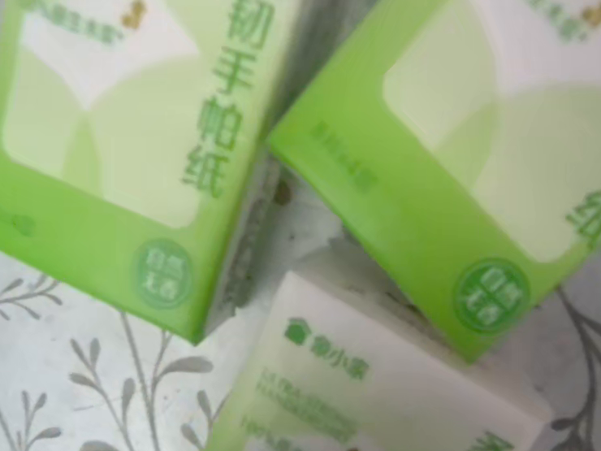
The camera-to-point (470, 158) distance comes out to 0.090 metres.
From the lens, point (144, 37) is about 0.100 metres away.
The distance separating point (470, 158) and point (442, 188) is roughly 0.006 metres.
